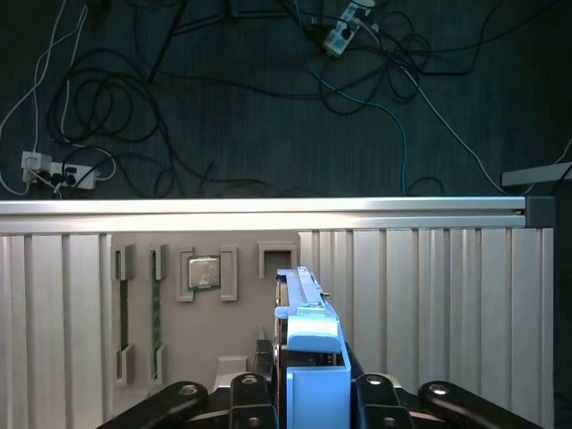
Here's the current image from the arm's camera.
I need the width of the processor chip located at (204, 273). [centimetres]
3.4
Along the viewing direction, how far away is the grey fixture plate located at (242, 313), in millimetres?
395
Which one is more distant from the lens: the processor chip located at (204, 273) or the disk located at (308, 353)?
processor chip
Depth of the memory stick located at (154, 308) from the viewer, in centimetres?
37.7
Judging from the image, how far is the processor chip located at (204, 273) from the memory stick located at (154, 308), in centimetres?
6.5
